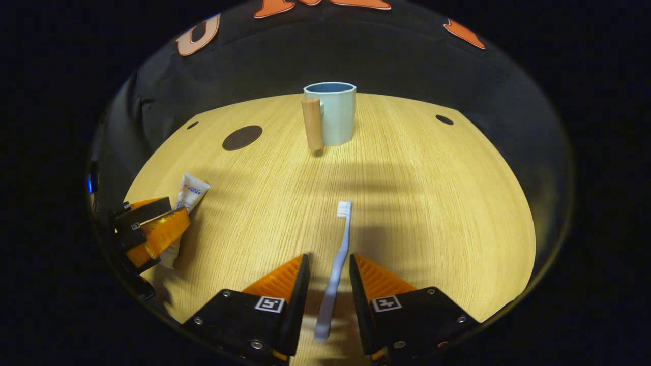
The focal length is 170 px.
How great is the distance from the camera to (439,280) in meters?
0.11

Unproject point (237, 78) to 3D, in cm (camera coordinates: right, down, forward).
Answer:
(-29.9, -41.2, 35.7)

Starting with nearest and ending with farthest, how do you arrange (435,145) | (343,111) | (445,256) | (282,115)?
(445,256) < (343,111) < (435,145) < (282,115)

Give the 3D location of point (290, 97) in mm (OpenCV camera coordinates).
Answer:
(-112, -310, 414)

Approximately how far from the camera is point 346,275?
127 millimetres

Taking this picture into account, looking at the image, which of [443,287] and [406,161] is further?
[406,161]

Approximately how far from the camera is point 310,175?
204mm

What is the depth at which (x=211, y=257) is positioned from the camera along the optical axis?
13.4 centimetres

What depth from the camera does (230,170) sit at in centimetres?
21.9

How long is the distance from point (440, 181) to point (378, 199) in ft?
0.35

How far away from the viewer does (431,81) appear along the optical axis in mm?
303

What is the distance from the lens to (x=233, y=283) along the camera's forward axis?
4.63 inches

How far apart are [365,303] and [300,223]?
4.40 inches

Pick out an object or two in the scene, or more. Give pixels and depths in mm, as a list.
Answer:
- cup (332, 114): 194 mm
- toothbrush (337, 260): 133 mm

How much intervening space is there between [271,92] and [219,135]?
0.26m

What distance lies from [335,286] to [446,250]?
4.95 inches

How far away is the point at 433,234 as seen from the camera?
0.14 meters

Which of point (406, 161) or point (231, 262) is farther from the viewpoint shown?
point (406, 161)
